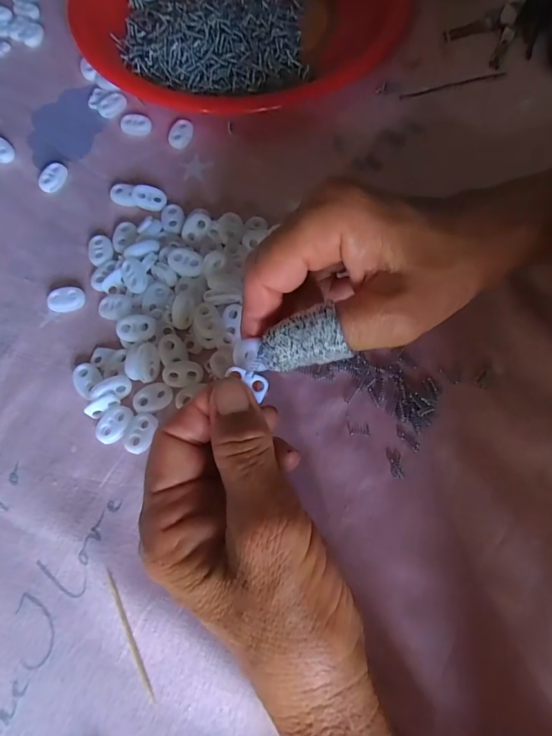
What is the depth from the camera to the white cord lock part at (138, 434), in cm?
23.3
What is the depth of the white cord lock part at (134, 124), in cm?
30.9
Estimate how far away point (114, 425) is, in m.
0.233
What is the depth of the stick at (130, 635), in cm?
20.1
